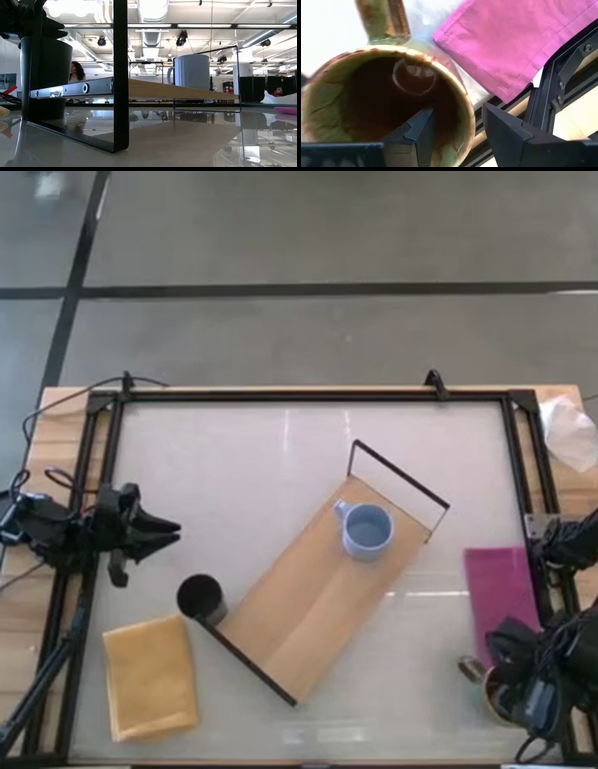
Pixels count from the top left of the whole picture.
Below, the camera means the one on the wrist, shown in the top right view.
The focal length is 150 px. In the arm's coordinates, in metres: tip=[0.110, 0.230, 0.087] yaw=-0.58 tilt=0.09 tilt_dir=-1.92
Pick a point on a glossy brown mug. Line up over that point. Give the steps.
Glossy brown mug: pixel (384, 97)
Spot straight below the gripper: (463, 109)
Offset right in the image ~ -0.085 m
Offset up in the image ~ -0.027 m (as if seen from straight overhead; perspective puts the point's pixel above the landing spot)
Image right, in the arm's axes = (cos(yaw), sin(yaw)) = (cos(-0.58), sin(-0.58)) = (0.836, -0.548)
Image up, in the arm's axes = (-sin(yaw), cos(yaw)) = (0.548, 0.836)
Move = offset right * image right + offset up * image up = -0.085 * (0.836, -0.548) + (-0.027) * (0.548, 0.836) = (-0.086, 0.024) m
Goal = tip + move = (0.110, 0.230) + (-0.086, 0.024) = (0.024, 0.254) m
Distance to move = sqrt((-0.086)**2 + 0.024**2) = 0.089 m
Lined up before the move (within 0.02 m)? 0.089 >= 0.02, so no
